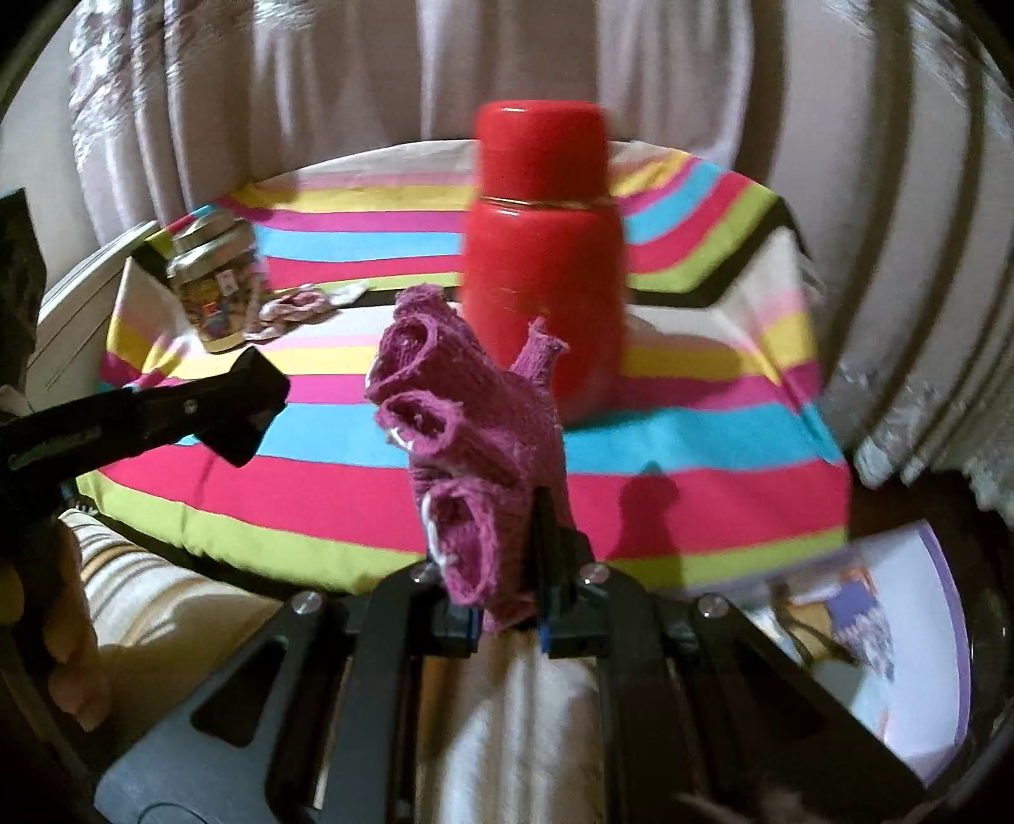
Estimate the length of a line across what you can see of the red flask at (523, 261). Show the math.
Real size ~ 10.4 cm
Edges: (462, 261), (626, 263)
Apparent size = sqrt((626 - 462)**2 + (263 - 261)**2) = 164 px
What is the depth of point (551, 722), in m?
0.125
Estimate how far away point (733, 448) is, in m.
0.271
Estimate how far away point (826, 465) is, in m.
0.245
